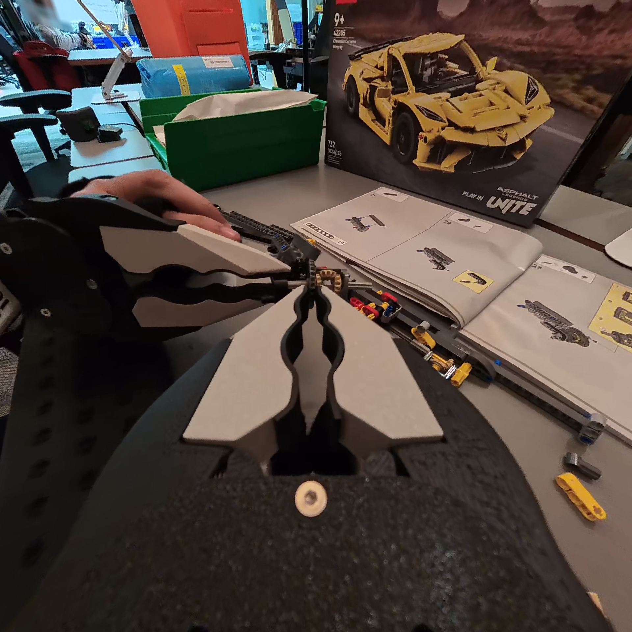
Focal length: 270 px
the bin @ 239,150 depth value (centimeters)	44.4
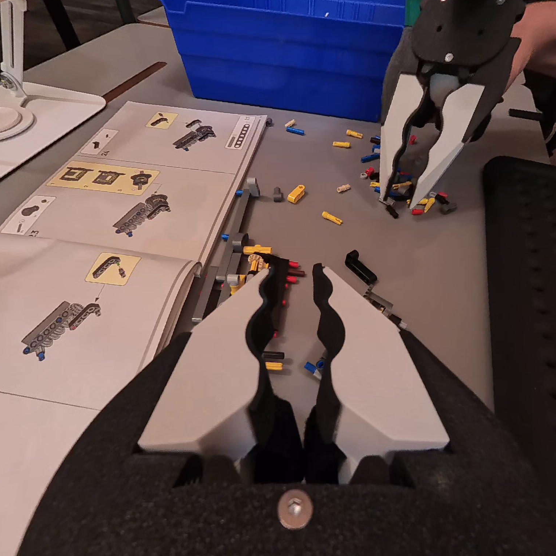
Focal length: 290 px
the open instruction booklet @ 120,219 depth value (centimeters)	29.1
